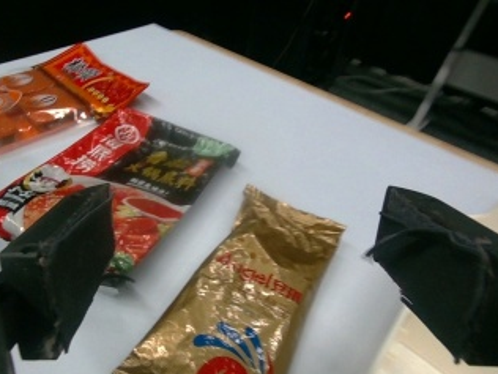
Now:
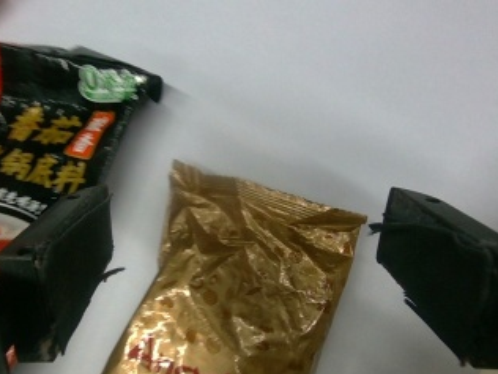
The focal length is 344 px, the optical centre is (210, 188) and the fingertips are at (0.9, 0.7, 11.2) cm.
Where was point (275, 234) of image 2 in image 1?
[296, 229]
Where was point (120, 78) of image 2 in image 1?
[220, 145]
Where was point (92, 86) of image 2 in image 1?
[202, 147]
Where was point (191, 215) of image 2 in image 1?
[253, 210]
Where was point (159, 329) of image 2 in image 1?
[235, 250]
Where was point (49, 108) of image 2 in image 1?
[172, 153]
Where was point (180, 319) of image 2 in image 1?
[247, 247]
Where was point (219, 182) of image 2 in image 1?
[269, 200]
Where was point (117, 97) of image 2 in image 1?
[216, 154]
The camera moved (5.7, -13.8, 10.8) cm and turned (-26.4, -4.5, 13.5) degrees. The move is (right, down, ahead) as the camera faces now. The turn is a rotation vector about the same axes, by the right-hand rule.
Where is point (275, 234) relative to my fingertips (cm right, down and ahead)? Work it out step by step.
Same point in image 1: (296, 229)
Lens distortion: small
Without the rotation = (296, 229) rotated by (26.4, 4.5, -13.5) degrees = (321, 38)
Disparity in y = 38 - 234 = -196 px
Pixels from centre = 38 - 188 = -150 px
Depth = (focal length × move down - pixels from centre × move ahead) / disparity = (344 × (-13.8) - (-150) × 10.8) / (-196) = (-4747.2 - (-1620)) / (-196) = -3127.2 / (-196) = 16.0 cm
Right of the camera = (x - centre x) × depth / focal length = (275 - 210) × 16.0 / 344 = 3.0 cm
Down from the camera = (y - centre y) × depth / focal length = (234 - 188) × 16.0 / 344 = 2.1 cm
From the fingertips = (right, down, depth) - fingertips = (3.0, 2.1, 16.0) - (0.9, 0.7, 11.2) = (2.1, 1.4, 4.8) cm
Would the fingertips close on that exact spot? no
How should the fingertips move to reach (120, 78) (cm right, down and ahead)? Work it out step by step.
Same point in image 1: (220, 145)
Lens distortion: small
Without the rotation = (220, 145) rotated by (26.4, 4.5, -13.5) degrees = (218, -44)
Disparity in y = -44 - 78 = -122 px
Pixels from centre = -44 - 188 = -232 px
Depth = (focal length × move down - pixels from centre × move ahead) / disparity = (344 × (-13.8) - (-232) × 10.8) / (-122) = (-4747.2 - (-2505.6)) / (-122) = -2241.6 / (-122) = 18.4 cm
Right of the camera = (x - centre x) × depth / focal length = (120 - 210) × 18.4 / 344 = -4.8 cm
Down from the camera = (y - centre y) × depth / focal length = (78 - 188) × 18.4 / 344 = -5.9 cm
From the fingertips = (right, down, depth) - fingertips = (-4.8, -5.9, 18.4) - (0.9, 0.7, 11.2) = (-5.7, -6.6, 7.2) cm
Would the fingertips close on that exact spot? no
